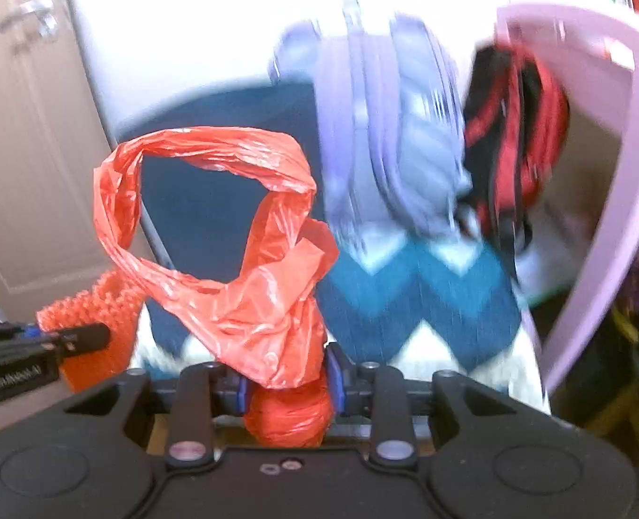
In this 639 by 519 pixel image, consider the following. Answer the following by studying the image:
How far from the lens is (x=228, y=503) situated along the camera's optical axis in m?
0.04

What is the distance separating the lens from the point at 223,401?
0.302 ft

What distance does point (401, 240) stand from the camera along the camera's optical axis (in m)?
0.59

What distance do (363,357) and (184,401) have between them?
1.225 feet

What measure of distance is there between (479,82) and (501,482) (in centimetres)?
70.8

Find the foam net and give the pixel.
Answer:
(99, 316)

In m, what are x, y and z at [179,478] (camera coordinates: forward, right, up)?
(0.047, -0.023, -0.037)

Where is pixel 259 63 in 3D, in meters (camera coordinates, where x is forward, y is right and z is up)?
(0.665, -0.123, 0.424)

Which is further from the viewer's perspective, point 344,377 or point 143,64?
point 143,64

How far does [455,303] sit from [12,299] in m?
1.40

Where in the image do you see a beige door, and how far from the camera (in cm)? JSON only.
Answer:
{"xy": [8, 136], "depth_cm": 60.2}

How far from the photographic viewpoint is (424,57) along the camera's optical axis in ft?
1.70

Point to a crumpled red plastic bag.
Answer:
(253, 277)

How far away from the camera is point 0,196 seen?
692 mm

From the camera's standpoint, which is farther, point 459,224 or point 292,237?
point 459,224

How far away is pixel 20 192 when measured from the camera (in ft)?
2.32

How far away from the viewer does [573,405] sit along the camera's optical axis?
1.923ft

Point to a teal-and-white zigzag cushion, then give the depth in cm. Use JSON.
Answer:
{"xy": [418, 305], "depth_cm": 47.7}

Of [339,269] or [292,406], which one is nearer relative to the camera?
[292,406]

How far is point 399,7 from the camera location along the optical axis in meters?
0.56

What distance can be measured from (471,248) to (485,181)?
11.6 centimetres
